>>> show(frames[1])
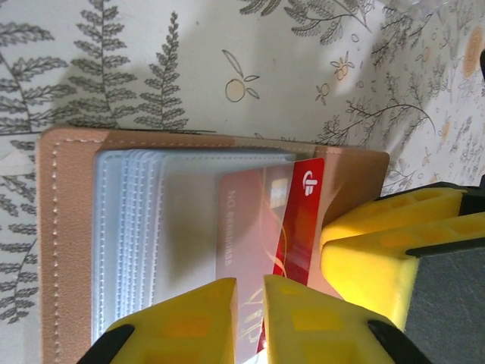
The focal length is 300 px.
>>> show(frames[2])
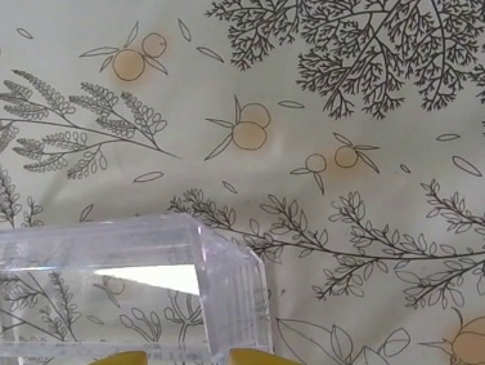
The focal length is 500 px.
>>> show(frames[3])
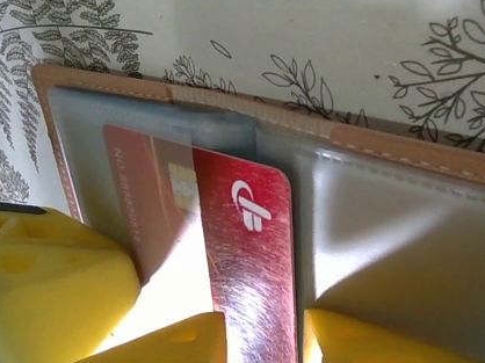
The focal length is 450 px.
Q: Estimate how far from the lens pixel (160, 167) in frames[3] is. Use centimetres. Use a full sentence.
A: The estimated depth of pixel (160, 167) in frames[3] from the camera is 11 centimetres.
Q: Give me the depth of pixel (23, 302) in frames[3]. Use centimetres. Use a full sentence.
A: The camera is separated from pixel (23, 302) in frames[3] by 10 centimetres.
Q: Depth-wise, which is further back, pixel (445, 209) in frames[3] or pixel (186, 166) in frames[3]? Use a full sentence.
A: Seen from the camera, of pixel (445, 209) in frames[3] and pixel (186, 166) in frames[3] the further one is pixel (186, 166) in frames[3].
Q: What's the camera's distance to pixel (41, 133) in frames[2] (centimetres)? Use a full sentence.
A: Pixel (41, 133) in frames[2] has a depth from the camera of 18 centimetres.
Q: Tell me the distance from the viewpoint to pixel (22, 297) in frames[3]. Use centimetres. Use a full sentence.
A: The camera sees pixel (22, 297) in frames[3] at a depth of 10 centimetres.
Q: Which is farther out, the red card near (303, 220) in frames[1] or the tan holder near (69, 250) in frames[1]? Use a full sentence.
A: Comparing the red card near (303, 220) in frames[1] with the tan holder near (69, 250) in frames[1], the object at greater depth is the red card.
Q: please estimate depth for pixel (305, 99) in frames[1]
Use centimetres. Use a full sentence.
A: Pixel (305, 99) in frames[1] is at a depth of 13 centimetres.
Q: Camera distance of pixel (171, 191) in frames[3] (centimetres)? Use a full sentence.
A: As far as I can tell, pixel (171, 191) in frames[3] is 11 centimetres from the camera.
